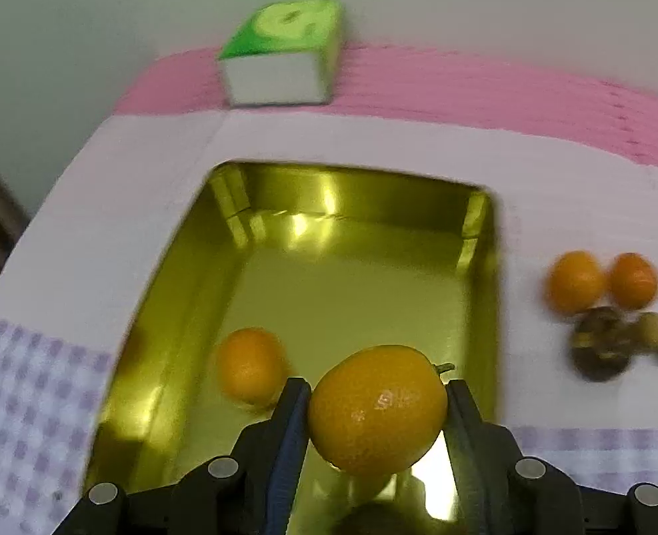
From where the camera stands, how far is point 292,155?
31.8 centimetres

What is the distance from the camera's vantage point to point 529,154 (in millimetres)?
300

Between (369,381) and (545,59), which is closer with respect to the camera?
(369,381)

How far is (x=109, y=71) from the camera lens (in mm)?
501

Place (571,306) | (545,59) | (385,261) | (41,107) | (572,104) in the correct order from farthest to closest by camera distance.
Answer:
(41,107) → (545,59) → (572,104) → (385,261) → (571,306)

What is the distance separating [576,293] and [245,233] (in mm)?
212

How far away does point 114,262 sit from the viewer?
0.901ft

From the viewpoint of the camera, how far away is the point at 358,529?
0.498ft

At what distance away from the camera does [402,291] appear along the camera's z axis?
0.786 feet

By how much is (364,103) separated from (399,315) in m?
0.22

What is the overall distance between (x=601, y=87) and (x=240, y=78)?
0.39 metres

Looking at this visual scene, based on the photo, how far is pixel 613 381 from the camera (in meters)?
0.19

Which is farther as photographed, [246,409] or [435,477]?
[246,409]

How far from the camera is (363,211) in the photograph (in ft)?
0.86

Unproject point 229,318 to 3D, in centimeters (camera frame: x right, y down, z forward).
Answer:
(-6.0, 3.0, 24.0)

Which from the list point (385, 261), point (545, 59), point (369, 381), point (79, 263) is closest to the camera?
point (369, 381)

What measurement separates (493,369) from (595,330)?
0.261 ft

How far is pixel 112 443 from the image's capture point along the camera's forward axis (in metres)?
0.17

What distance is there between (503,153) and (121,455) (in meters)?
0.34

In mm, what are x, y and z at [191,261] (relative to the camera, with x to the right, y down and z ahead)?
(-83, -4, 237)

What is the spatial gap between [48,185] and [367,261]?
2.873ft

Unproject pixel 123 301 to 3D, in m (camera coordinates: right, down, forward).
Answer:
(-0.140, 0.022, 0.253)

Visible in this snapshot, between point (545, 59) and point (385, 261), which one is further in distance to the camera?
point (545, 59)
